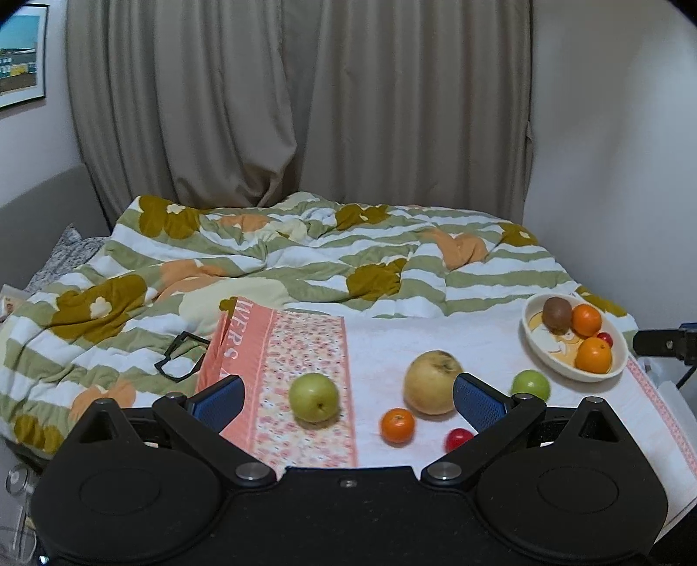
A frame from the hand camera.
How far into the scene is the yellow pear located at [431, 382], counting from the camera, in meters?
~0.321 m
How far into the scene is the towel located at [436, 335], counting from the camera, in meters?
~0.454 m
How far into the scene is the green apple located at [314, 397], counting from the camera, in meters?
~0.319 m
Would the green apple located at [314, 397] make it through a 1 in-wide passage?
No
